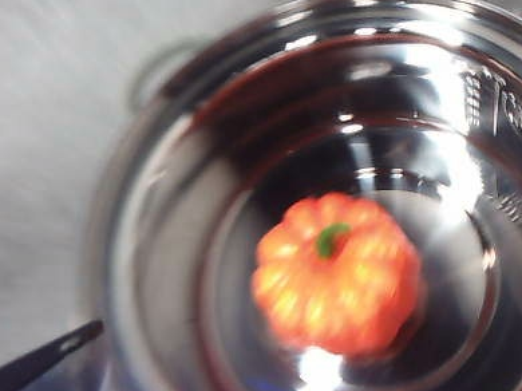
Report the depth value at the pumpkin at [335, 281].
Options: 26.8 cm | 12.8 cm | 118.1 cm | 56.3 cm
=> 26.8 cm
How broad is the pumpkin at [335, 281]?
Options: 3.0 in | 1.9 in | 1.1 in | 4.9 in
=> 3.0 in
